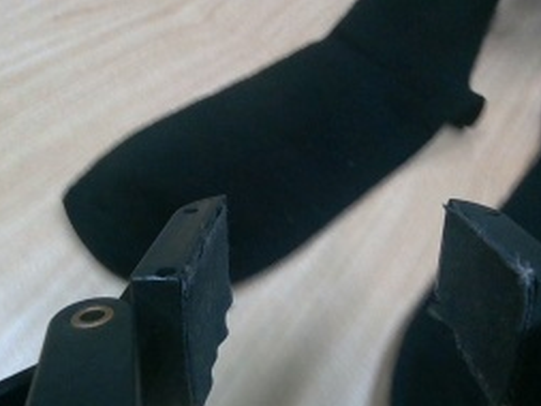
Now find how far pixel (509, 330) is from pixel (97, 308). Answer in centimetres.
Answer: approx 6.7 centimetres
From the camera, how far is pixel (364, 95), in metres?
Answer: That's 0.216 metres.
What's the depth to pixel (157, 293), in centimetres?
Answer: About 7.1 centimetres.
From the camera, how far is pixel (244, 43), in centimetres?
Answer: Somewhere near 23.1 centimetres.
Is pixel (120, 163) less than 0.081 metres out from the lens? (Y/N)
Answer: N
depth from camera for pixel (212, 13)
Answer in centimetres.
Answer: It's roughly 24.1 centimetres from the lens.
